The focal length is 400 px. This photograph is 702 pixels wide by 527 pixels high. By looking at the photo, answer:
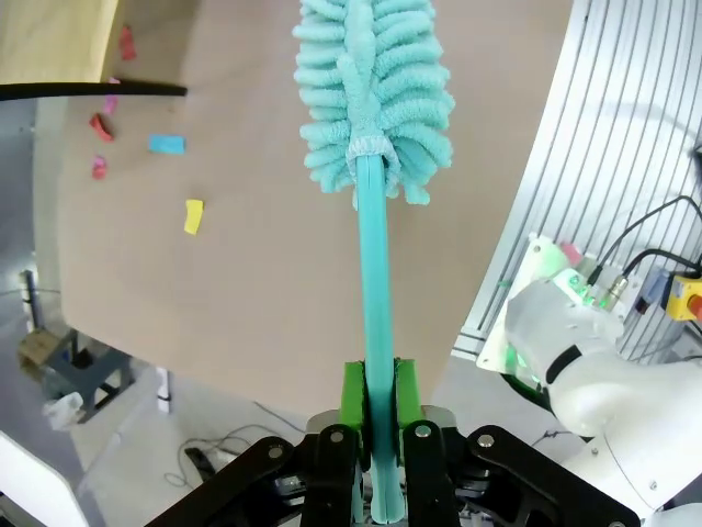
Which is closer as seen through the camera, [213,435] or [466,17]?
[466,17]

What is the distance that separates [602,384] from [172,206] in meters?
0.540

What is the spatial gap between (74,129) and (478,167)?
528mm

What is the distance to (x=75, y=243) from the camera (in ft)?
1.609

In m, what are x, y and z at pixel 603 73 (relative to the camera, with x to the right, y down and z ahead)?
(0.373, -0.295, 0.463)

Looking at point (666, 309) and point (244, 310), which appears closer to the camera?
point (244, 310)

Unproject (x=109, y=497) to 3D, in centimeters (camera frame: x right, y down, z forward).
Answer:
(-191.0, 176.7, 230.8)

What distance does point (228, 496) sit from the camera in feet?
0.279

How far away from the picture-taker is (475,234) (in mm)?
437

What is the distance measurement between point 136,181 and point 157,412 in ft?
5.869

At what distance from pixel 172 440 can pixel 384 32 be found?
7.471ft

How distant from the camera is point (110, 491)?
7.427ft

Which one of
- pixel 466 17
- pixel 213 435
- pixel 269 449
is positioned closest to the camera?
pixel 269 449

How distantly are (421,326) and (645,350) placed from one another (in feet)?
1.651

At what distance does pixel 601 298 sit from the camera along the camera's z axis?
526 millimetres

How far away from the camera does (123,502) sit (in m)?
2.297

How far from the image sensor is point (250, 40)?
37.8 cm

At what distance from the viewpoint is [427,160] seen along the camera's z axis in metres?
0.147

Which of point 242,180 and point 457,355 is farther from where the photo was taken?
point 457,355

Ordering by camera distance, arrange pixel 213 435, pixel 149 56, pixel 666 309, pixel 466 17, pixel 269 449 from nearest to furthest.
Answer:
pixel 269 449, pixel 466 17, pixel 149 56, pixel 666 309, pixel 213 435

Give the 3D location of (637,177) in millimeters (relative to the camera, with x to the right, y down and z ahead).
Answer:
(449, -147, 509)

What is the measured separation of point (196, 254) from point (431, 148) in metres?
0.406

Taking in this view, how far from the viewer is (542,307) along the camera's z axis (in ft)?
1.744
